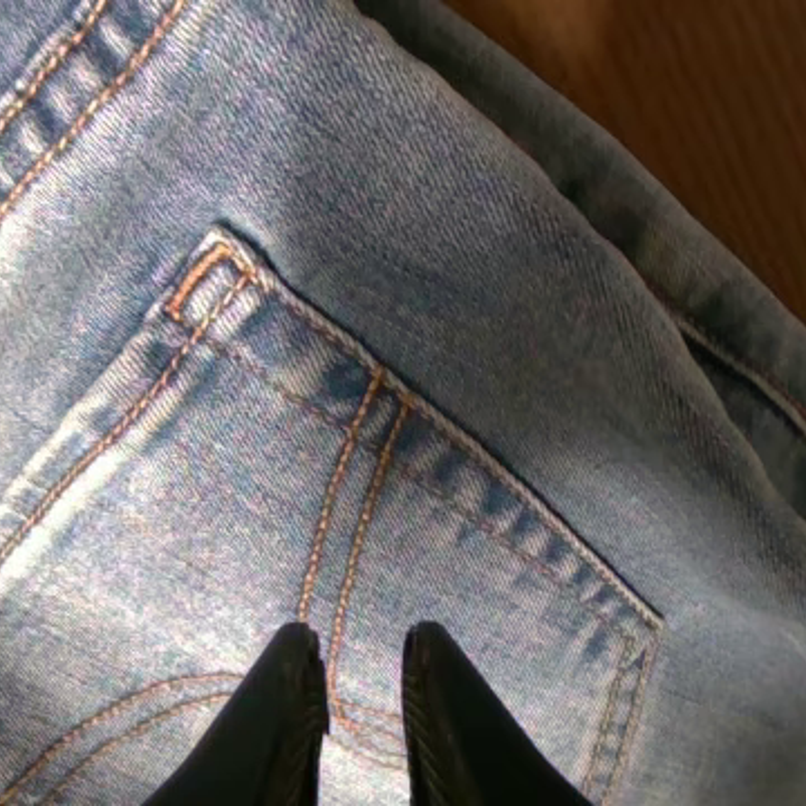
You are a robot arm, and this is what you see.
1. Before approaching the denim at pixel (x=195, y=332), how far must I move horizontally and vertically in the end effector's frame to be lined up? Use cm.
Left by 2.3 cm, then up by 3.5 cm
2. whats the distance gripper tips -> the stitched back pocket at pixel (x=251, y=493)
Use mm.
Roughly 34 mm
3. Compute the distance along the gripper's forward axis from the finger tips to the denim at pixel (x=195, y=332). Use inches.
Roughly 1.1 in
